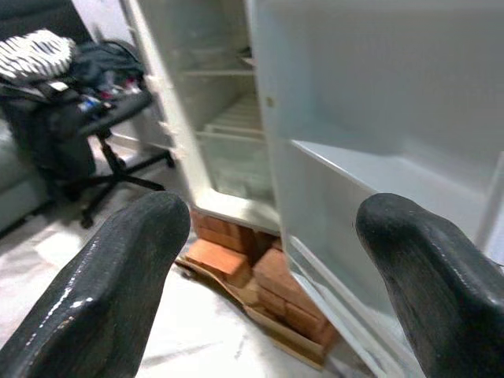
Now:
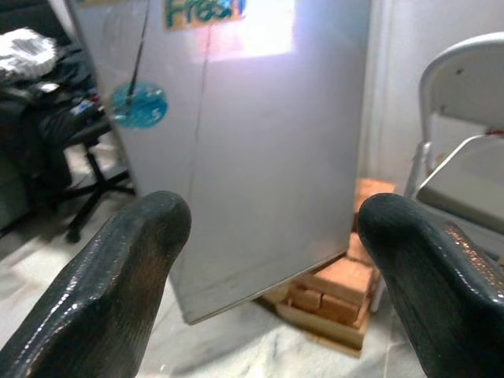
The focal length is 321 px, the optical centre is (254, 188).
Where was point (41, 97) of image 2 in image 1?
[53, 95]
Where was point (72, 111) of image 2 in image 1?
[79, 107]
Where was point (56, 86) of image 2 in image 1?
[67, 83]
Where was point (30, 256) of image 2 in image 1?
[50, 237]
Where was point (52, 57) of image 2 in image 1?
[68, 56]
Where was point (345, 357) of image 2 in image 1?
[308, 369]
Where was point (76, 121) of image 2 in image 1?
[83, 116]
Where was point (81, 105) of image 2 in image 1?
[88, 101]
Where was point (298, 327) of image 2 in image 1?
[265, 333]
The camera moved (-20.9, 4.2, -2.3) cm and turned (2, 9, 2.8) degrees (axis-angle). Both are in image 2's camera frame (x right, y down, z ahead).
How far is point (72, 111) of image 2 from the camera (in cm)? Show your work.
Match in image 1: (79, 107)
Lens distortion: small
Without the rotation = (79, 107) rotated by (-2, -9, -2.8) degrees = (5, 122)
Parallax in x = 5 - 72 = -67 px
Pixels from centre = 5 - 254 = -249 px
Depth = (focal length * move right - pixels from centre * move ahead) / parallax = (321 * (-20.9) - (-249) * (-2.3)) / (-67) = (-6708.9 - 572.7) / (-67) = -7281.6 / (-67) = 108.7 cm
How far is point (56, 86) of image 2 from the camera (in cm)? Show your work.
Match in image 1: (67, 83)
Lens distortion: small
Without the rotation = (67, 83) rotated by (-2, -9, -2.8) degrees = (-11, 95)
Parallax in x = -11 - 56 = -67 px
Pixels from centre = -11 - 254 = -265 px
Depth = (focal length * move right - pixels from centre * move ahead) / parallax = (321 * (-20.9) - (-265) * (-2.3)) / (-67) = (-6708.9 - 609.5) / (-67) = -7318.4 / (-67) = 109.2 cm
